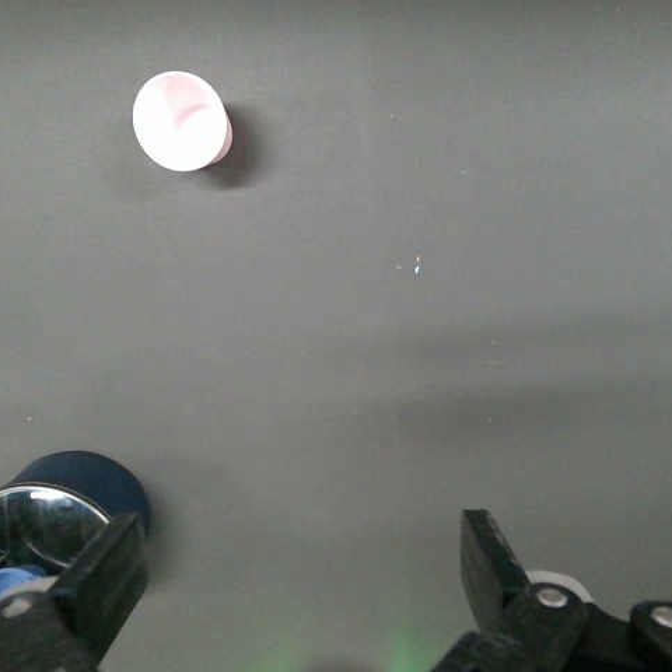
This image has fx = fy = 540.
Prompt: Distance the end effector must still advance to draw level with the pink cup at 179,122? In inches, please.
Response: 12.6 inches

Prompt: The pink cup at 179,122: lateral and vertical shift needed to align the TCP? In inches, please.
Response: 5.0 inches to the left and 8.8 inches up

